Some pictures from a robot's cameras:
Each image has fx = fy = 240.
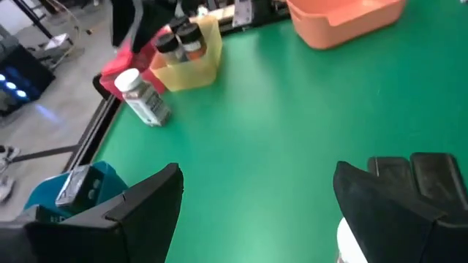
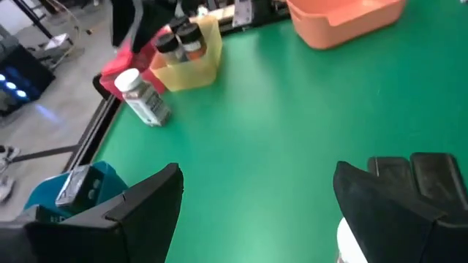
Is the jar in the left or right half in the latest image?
Left.
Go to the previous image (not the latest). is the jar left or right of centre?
Left.
